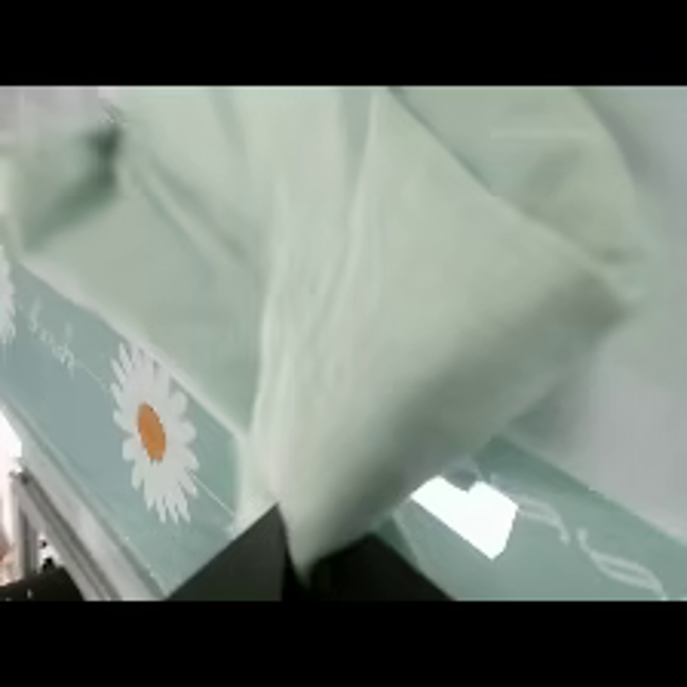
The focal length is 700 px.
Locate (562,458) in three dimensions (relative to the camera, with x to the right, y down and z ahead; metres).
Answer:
(0.088, 0.026, 0.234)

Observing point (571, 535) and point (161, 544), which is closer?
point (571, 535)

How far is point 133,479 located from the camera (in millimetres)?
518

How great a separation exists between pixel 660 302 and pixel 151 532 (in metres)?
0.404

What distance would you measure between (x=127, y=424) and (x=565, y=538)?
33.8cm

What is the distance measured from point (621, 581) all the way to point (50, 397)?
51.3 centimetres

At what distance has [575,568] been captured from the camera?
0.788 feet

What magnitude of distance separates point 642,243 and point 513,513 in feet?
0.350

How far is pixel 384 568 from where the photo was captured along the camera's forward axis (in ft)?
0.473

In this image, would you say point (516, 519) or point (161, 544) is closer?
point (516, 519)

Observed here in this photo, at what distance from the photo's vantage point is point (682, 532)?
208mm

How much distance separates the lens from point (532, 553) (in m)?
0.254

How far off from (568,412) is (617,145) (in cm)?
8.2

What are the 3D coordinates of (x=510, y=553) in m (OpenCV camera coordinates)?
(0.079, 0.064, 0.262)

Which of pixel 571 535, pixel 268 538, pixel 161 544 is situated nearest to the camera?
pixel 268 538

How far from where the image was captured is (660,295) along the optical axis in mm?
195

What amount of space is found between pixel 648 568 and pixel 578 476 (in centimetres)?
3.4

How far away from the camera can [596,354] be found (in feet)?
0.705

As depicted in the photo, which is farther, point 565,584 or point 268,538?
point 565,584

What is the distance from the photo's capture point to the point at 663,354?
19.9 centimetres

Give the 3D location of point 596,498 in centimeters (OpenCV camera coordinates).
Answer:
(9.6, 3.8, 22.8)

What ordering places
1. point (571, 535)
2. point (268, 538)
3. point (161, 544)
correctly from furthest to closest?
point (161, 544) > point (571, 535) > point (268, 538)

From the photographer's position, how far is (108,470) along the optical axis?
555 mm
